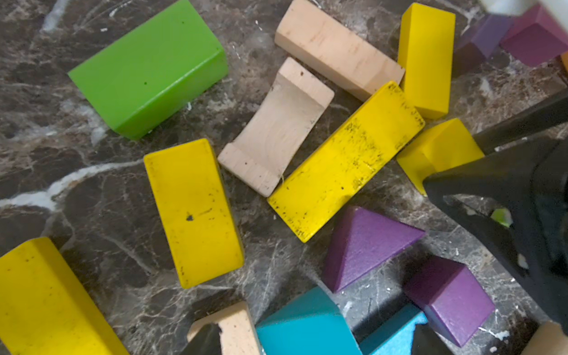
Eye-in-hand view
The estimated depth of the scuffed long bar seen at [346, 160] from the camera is 6.2 inches.
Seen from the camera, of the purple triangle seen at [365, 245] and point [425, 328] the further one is the purple triangle seen at [365, 245].
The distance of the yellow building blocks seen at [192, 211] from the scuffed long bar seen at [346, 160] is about 3.1 inches.
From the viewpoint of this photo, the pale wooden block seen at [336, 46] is 6.6 inches away.
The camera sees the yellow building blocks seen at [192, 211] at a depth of 5.6 inches.
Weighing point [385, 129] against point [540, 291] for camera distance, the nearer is point [540, 291].
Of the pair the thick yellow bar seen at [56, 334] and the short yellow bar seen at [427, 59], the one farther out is the short yellow bar.
